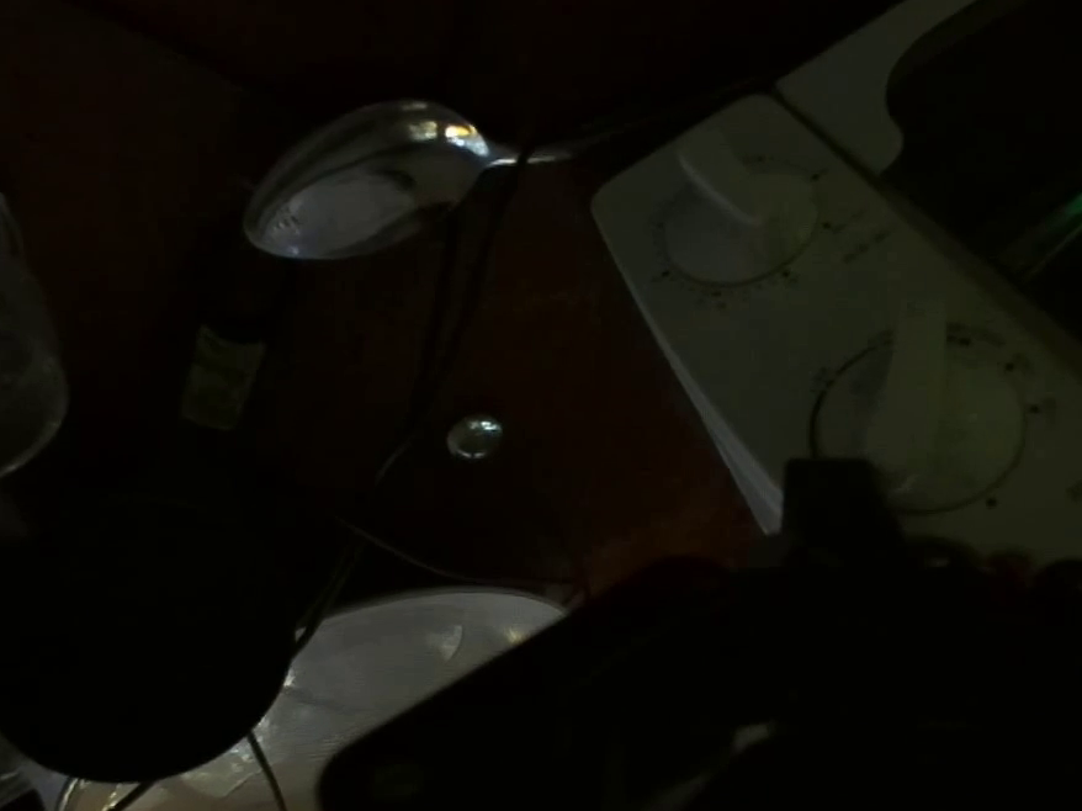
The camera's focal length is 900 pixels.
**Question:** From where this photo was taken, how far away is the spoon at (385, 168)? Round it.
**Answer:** 22 cm

